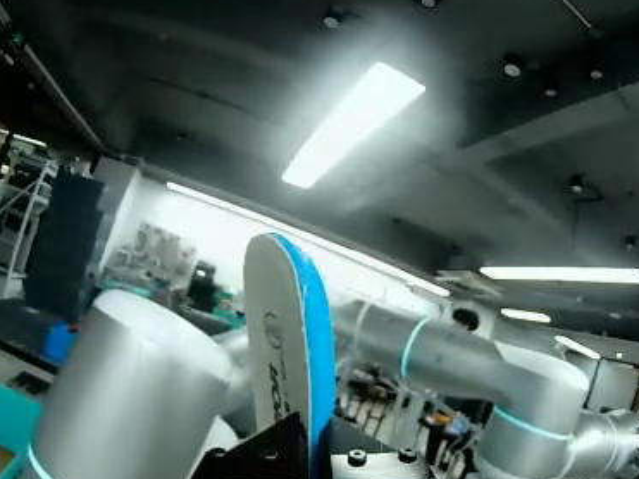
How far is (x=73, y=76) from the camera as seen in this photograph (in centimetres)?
290.7

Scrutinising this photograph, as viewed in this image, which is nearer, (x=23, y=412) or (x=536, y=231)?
(x=23, y=412)

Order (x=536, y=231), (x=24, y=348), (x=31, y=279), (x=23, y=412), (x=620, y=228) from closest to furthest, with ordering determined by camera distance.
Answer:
(x=23, y=412)
(x=24, y=348)
(x=31, y=279)
(x=620, y=228)
(x=536, y=231)

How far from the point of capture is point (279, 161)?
410.1 centimetres

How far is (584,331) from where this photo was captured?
15.858 ft

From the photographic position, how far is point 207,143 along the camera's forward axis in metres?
4.190

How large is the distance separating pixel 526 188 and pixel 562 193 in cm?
41.3

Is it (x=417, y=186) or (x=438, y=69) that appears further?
(x=417, y=186)

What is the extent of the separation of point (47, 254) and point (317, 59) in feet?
7.100

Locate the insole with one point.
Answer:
(288,383)

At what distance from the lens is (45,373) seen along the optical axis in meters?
1.065

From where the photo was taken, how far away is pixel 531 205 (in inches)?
113.32

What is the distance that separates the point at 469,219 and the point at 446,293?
158.2 cm

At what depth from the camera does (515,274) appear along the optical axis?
377.2 centimetres

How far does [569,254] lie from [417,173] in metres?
1.990

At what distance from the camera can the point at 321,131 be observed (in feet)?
7.857

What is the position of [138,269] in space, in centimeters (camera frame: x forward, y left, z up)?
(395.9, 215.2, -31.0)

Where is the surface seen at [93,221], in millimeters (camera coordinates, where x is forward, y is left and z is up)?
(1555, 1108, 123)
